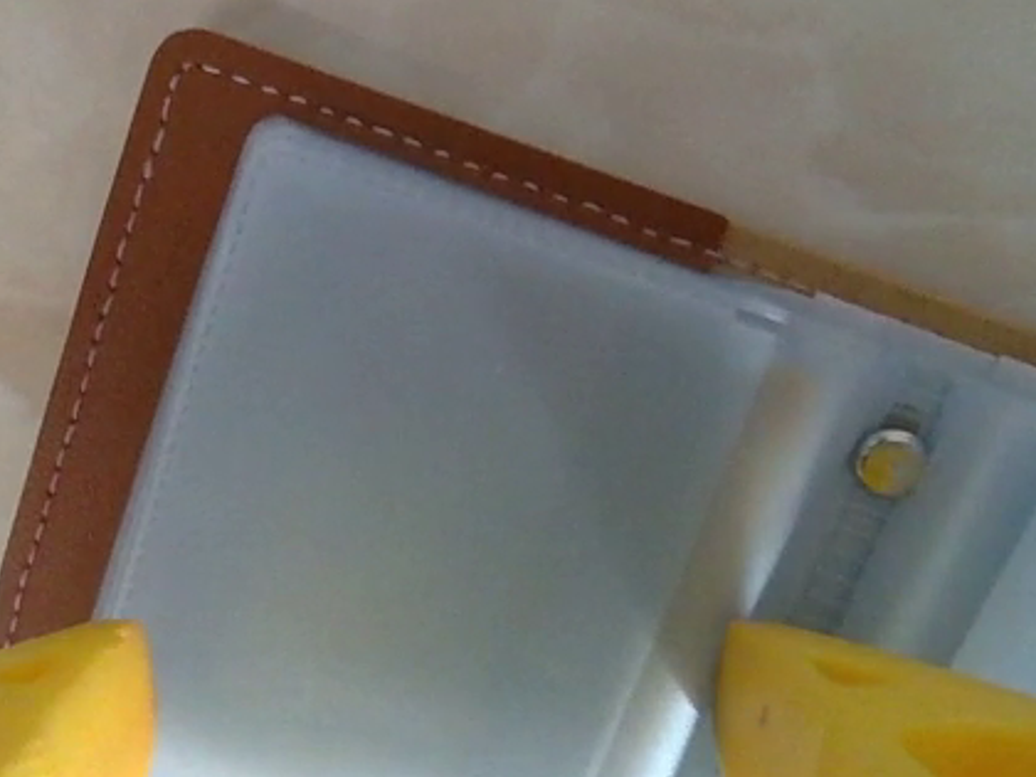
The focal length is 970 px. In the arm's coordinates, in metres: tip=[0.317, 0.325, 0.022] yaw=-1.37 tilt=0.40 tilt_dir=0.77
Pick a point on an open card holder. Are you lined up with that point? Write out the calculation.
Open card holder: pixel (430, 418)
Going straight down, the gripper lands at: (440, 662)
Gap right in the image ≈ -0.001 m
Gap up in the image ≈ 0.024 m
Image right, in the arm's axes = (cos(yaw), sin(yaw)) = (cos(-1.37), sin(-1.37)) = (0.199, -0.980)
Image up, in the arm's axes = (-sin(yaw), cos(yaw)) = (0.980, 0.199)
Move = gap right × image right + gap up × image up = -0.001 × (0.199, -0.980) + 0.024 × (0.980, 0.199) = (0.023, 0.006) m
Goal = tip + move = (0.317, 0.325) + (0.023, 0.006) = (0.340, 0.331) m
Distance to move = √(0.023² + 0.006²) = 0.024 m
Lined up (within 0.02 m)? 0.024 ≥ 0.02, so no
